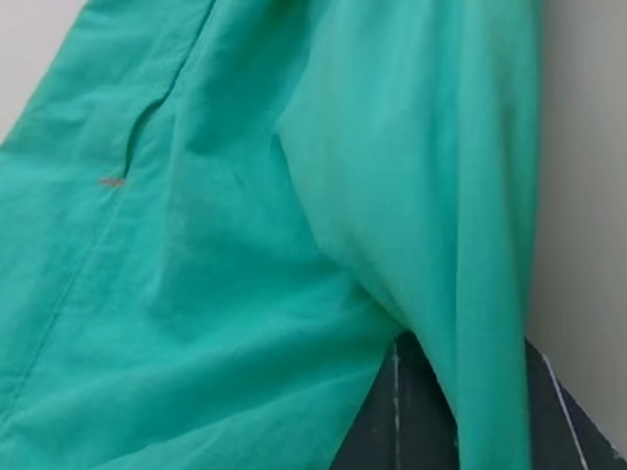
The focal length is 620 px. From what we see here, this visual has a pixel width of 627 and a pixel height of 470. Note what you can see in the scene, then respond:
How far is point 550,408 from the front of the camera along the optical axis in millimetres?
65

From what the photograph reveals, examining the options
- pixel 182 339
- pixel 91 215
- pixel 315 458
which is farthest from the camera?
pixel 91 215

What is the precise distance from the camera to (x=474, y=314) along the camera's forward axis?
0.223 ft

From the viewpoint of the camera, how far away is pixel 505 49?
0.297ft

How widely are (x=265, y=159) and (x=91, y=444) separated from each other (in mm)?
71

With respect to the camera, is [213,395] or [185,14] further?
[185,14]

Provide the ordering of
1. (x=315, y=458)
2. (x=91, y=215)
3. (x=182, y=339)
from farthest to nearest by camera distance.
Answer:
1. (x=91, y=215)
2. (x=182, y=339)
3. (x=315, y=458)

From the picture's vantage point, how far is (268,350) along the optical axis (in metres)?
0.102

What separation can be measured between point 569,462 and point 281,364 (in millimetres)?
52

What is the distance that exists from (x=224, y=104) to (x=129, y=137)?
0.039m

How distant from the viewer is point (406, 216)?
0.082 meters

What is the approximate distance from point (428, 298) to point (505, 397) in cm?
1.6

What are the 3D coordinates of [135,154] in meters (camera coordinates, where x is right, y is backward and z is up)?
(-0.049, -0.181, 0.022)

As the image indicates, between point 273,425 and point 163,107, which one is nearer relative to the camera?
point 273,425

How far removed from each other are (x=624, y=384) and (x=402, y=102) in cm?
7.2

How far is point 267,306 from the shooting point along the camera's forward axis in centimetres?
11.6

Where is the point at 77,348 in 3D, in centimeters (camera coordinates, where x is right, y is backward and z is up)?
(-4.9, -13.4, -2.4)

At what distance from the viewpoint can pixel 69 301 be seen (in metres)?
0.147

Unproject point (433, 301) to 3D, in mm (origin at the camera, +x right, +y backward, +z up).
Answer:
(15, -74, -8)

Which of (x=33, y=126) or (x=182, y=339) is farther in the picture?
(x=33, y=126)

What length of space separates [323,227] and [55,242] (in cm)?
9.6

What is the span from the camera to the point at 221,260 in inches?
4.91

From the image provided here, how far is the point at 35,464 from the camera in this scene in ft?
0.364
